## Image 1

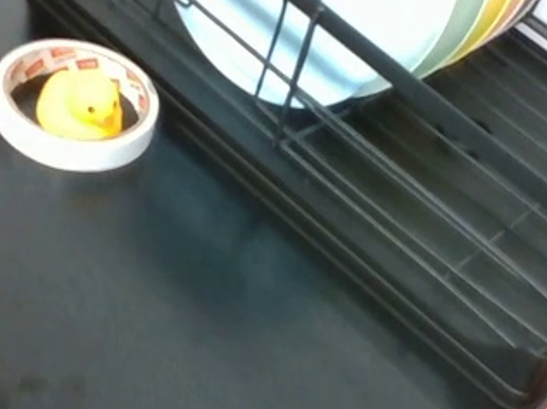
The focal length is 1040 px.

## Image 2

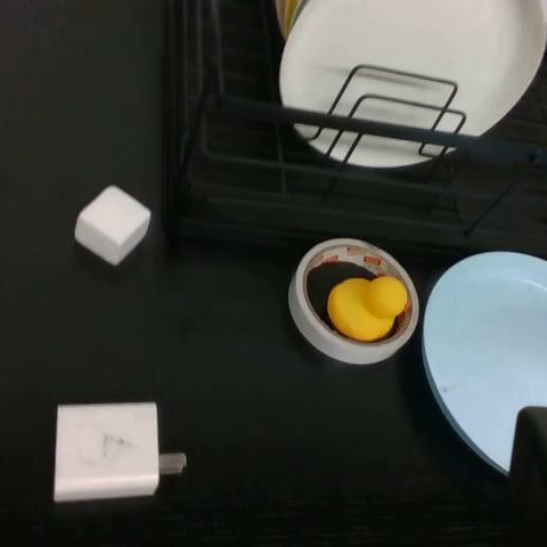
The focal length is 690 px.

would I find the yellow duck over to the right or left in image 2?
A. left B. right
B.

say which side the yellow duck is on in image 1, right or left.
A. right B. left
B.

